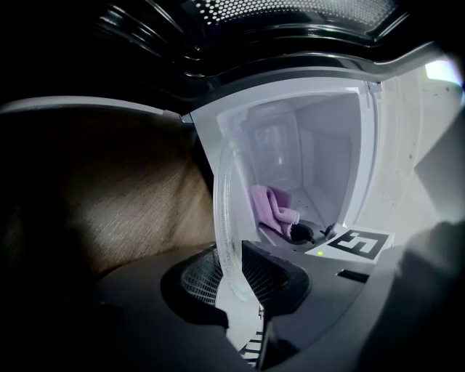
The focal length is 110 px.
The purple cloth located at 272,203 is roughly 8.6 centimetres across.
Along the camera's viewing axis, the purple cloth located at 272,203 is 18.5 centimetres out.
